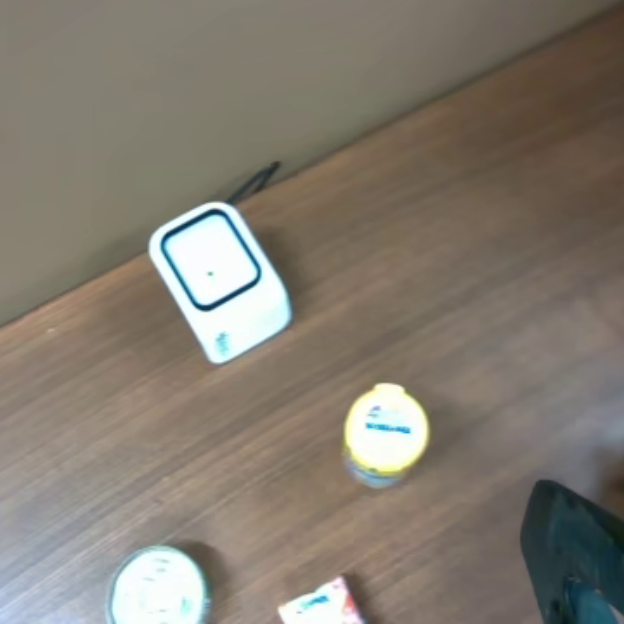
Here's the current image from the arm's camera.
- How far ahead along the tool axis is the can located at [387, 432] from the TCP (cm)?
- 25.0 cm
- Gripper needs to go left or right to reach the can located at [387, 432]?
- right
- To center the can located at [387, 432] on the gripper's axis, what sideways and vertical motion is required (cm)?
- right 10.2 cm and down 17.9 cm
